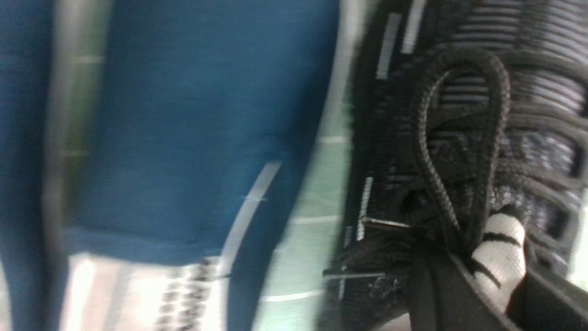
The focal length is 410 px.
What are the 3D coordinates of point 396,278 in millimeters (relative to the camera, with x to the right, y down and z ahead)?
(35, 38, 147)

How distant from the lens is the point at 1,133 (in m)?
0.160

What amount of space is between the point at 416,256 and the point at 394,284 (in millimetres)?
44

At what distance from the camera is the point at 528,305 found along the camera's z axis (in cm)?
9.1

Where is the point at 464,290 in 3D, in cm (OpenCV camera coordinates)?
(3.8, 2.7, 9.4)

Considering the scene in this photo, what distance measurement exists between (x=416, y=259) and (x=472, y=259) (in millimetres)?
15

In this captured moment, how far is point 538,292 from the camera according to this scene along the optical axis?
0.091 m

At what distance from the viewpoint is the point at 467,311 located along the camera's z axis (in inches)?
3.43

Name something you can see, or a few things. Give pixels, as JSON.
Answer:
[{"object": "laces", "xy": [459, 138]}]

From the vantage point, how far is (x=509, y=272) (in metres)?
0.100

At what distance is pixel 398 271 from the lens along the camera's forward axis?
14.5 centimetres

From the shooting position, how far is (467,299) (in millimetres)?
91

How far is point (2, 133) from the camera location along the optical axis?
160mm
